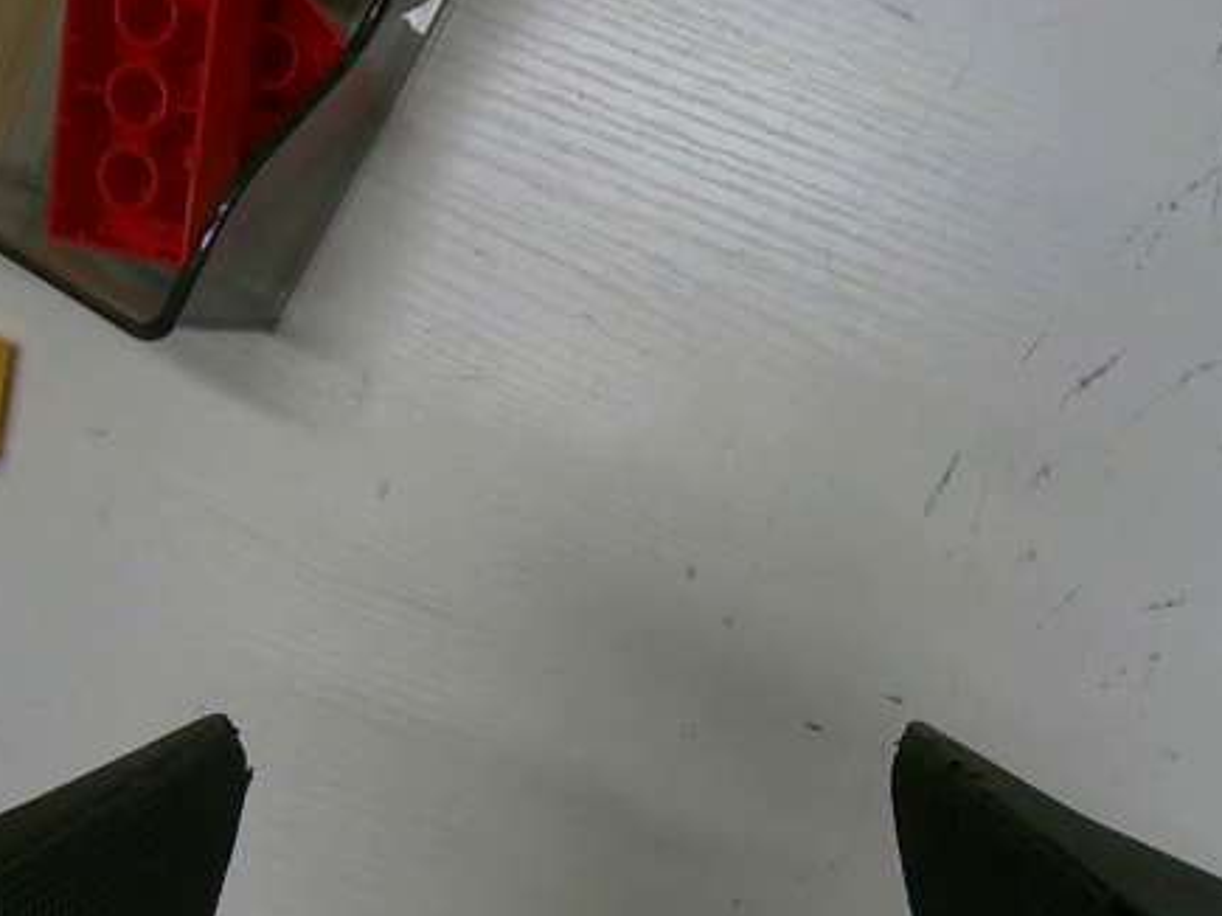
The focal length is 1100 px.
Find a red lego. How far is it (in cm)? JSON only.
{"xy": [164, 4], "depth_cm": 21.9}
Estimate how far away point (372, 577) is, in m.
0.289
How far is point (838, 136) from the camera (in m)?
0.259
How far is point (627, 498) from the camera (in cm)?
28.0
